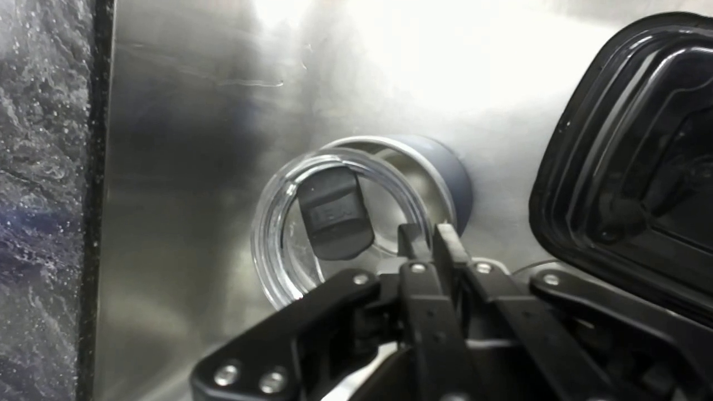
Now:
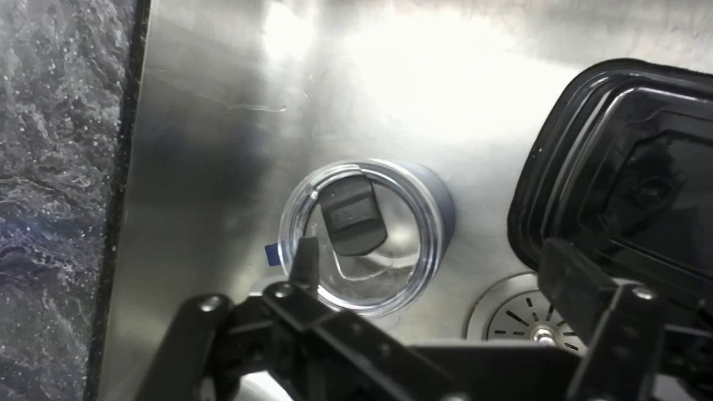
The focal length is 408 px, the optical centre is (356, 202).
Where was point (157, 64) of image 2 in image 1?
[131, 39]
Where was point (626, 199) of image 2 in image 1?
[672, 182]
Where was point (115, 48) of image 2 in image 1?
[77, 22]
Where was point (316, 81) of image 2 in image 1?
[315, 51]
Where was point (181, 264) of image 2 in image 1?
[177, 254]
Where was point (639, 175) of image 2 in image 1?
[689, 153]
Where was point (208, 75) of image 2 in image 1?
[192, 49]
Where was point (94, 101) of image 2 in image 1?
[62, 83]
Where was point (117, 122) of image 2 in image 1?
[86, 107]
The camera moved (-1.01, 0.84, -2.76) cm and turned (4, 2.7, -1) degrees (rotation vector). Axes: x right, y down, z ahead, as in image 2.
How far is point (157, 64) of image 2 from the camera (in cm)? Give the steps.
Match in image 1: (131, 39)
Lens distortion: small
With the camera's turn undone = (131, 39) rotated by (-4, -2.7, 1) degrees = (114, 63)
Disparity in x = 114 - 157 = -43 px
Pixels from centre = 114 - 356 = -242 px
Depth = (focal length * move right - pixels from centre * move ahead) / disparity = (408 * (-1.01) - (-242) * (-2.76)) / (-43) = (-412.08 - 667.92) / (-43) = -1080 / (-43) = 25.1 cm
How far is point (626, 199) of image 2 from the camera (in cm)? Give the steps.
Match in image 1: (672, 182)
Lens distortion: small
With the camera's turn undone = (672, 182) rotated by (-4, -2.7, 1) degrees = (642, 216)
Disparity in y = 216 - 199 = 17 px
Pixels from centre = 216 - 202 = 14 px
Depth = (focal length * move down - pixels from centre * move ahead) / disparity = (408 * 0.84 - 14 * (-2.76)) / 17 = (342.72 - (-38.64)) / 17 = 381.36 / 17 = 22.4 cm
